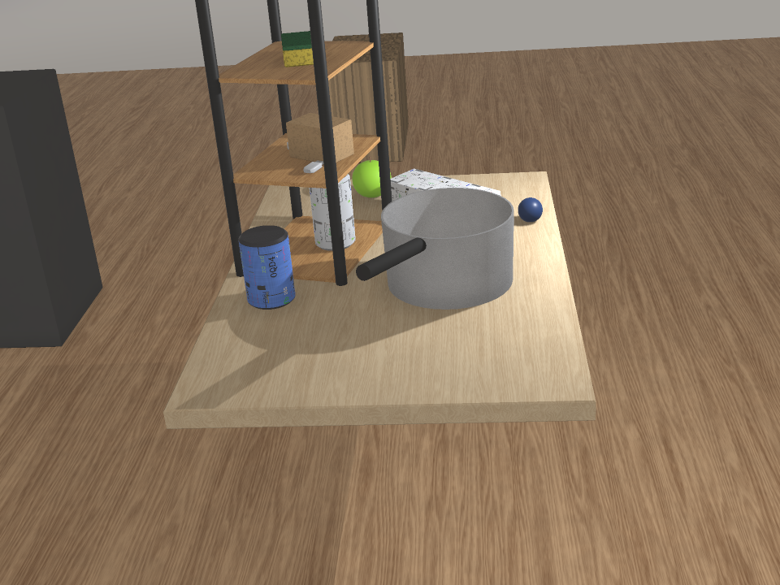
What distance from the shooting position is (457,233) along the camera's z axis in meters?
1.64

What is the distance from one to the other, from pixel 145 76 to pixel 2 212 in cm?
336.3

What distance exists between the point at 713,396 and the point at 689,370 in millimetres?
141

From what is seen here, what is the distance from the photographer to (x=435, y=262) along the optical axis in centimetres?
145.9

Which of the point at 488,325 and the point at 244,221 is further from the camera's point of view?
the point at 244,221

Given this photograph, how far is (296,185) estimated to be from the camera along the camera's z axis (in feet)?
5.05

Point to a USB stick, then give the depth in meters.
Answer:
[313, 166], 1.571 meters

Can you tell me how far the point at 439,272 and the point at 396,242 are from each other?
0.253 ft

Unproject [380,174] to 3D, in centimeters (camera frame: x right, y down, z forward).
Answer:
(-1.6, -20.3, 174.1)

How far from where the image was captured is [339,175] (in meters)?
1.55

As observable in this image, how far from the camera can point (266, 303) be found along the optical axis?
4.993 ft

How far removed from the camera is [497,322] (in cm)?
144.6

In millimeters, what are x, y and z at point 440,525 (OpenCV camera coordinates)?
(114, 522, 2274)

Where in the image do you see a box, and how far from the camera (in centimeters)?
[309, 137], 160.1 centimeters

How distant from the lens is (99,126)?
524.4 cm

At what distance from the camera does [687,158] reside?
4.25m

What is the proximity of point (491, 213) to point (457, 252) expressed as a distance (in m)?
0.17

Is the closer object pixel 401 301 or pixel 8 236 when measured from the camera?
pixel 401 301

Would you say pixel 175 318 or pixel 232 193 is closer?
pixel 232 193
